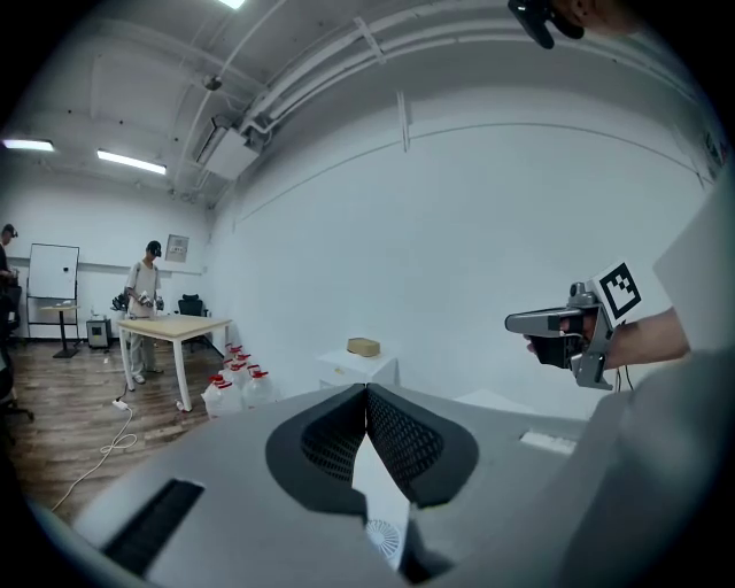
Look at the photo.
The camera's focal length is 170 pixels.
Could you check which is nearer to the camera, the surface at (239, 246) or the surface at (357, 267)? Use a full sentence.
Checking the surface at (239, 246) against the surface at (357, 267), the one with less depth is the surface at (357, 267).

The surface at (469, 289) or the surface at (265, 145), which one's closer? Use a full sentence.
Measured from the camera, the closer of the surface at (265, 145) and the surface at (469, 289) is the surface at (469, 289).

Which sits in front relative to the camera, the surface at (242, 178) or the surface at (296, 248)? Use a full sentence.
In the comparison between the surface at (242, 178) and the surface at (296, 248), the closer to the camera is the surface at (296, 248).

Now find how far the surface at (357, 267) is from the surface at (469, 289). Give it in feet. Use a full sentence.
The Euclidean distance from the surface at (469, 289) to the surface at (357, 267) measures 2 ft.

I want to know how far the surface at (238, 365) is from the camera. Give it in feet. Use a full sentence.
Seen from the camera, the surface at (238, 365) lies at a depth of 4 ft.

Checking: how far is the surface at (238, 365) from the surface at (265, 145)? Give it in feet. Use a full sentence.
The vector from the surface at (238, 365) to the surface at (265, 145) has a length of 9 ft.

